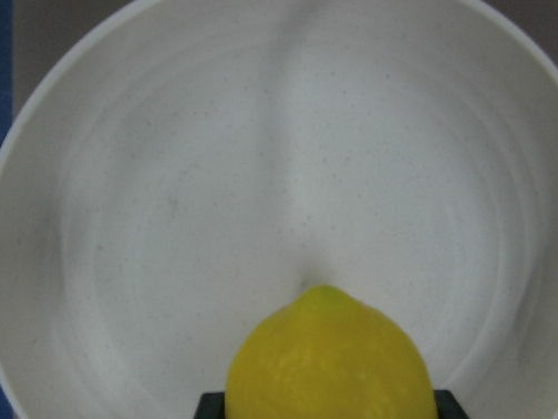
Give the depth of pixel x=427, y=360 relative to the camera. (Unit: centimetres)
around 19.3 cm

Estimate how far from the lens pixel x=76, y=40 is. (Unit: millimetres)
around 160 mm

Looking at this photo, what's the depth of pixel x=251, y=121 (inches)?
around 6.5 in

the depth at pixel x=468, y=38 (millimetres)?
around 152 mm

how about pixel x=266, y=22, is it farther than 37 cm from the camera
no

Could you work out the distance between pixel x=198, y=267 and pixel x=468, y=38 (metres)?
around 0.112 m

